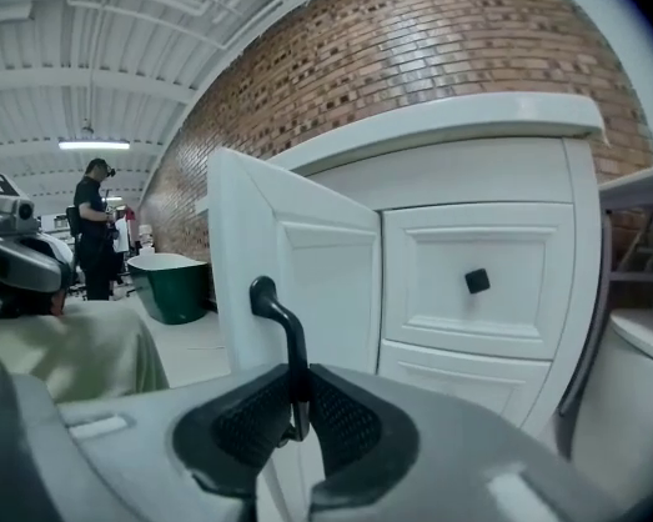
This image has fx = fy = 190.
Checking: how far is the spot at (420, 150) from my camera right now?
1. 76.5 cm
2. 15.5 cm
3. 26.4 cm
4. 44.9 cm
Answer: 3. 26.4 cm
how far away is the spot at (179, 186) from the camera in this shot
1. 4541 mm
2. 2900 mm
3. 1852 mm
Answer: 3. 1852 mm
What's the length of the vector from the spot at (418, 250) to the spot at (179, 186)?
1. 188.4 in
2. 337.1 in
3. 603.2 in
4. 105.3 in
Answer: 4. 105.3 in
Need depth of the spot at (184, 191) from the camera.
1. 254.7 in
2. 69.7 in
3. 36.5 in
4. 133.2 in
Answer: 2. 69.7 in
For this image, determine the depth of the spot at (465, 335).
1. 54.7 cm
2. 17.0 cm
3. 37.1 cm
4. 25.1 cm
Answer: 4. 25.1 cm
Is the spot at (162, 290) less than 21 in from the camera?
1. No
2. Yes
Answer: 1. No
